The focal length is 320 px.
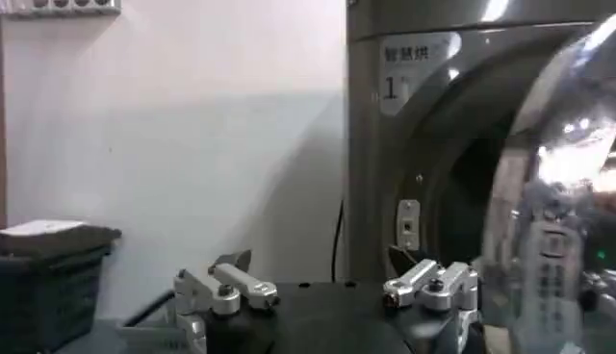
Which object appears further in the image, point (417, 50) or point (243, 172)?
point (243, 172)

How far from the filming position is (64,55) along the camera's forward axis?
1.52 m

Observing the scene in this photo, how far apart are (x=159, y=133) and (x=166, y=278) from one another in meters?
0.70

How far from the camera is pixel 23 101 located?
1.54 metres

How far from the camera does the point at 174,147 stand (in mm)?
1499

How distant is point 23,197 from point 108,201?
444 millimetres

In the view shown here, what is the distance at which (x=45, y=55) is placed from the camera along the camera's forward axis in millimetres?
1517

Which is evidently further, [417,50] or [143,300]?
[143,300]

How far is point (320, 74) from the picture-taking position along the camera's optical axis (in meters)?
1.41

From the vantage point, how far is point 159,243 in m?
1.53

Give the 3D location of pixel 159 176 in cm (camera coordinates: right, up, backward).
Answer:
(-71.5, 2.2, -151.4)

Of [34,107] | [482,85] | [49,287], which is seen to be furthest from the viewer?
[34,107]

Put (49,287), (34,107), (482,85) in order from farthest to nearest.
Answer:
(34,107)
(49,287)
(482,85)

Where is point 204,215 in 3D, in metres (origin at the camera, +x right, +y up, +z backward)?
(-0.494, -0.165, -1.501)

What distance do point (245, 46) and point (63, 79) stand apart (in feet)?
3.01

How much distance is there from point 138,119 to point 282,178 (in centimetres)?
75.1

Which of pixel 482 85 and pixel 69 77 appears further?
pixel 69 77

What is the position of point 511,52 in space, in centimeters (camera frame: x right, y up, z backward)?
(30.5, 19.4, -47.5)

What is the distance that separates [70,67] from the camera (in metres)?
1.52

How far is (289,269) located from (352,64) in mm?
1109

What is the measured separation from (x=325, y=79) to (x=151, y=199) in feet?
3.28

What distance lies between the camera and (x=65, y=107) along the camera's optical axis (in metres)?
1.53

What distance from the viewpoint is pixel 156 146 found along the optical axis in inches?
59.33
